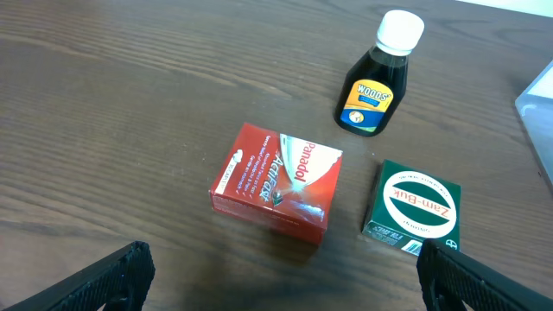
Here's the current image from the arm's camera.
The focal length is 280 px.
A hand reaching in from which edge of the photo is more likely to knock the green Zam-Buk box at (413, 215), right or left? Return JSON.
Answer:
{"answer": "right"}
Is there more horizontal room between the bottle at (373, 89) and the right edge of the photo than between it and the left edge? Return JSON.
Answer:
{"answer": "no"}
